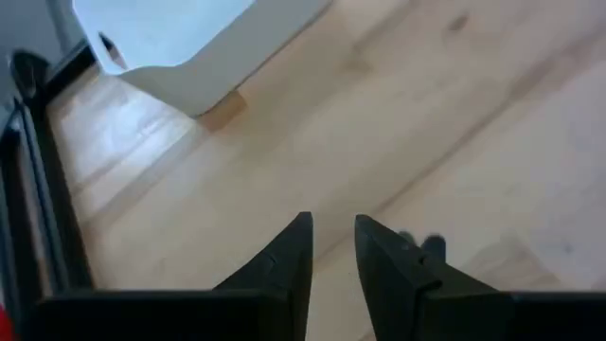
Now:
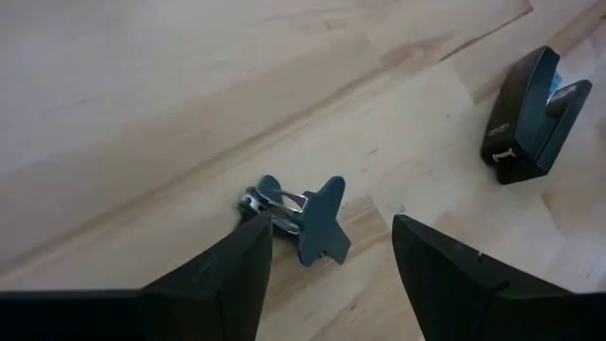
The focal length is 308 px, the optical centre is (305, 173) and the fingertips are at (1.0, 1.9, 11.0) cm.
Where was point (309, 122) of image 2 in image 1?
[444, 170]
